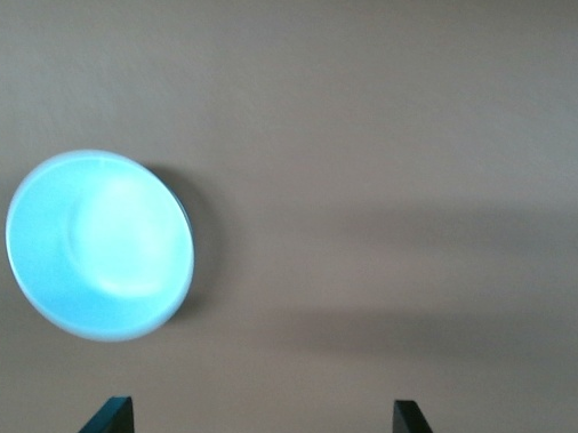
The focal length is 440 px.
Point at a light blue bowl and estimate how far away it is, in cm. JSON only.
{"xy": [102, 253], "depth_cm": 32.0}
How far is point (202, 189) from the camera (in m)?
0.32
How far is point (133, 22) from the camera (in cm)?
29.3
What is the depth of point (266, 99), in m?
0.30
